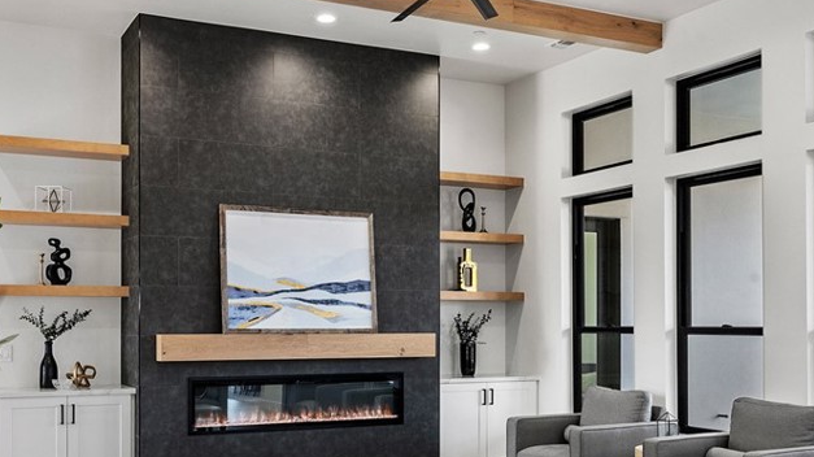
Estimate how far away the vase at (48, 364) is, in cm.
557.5
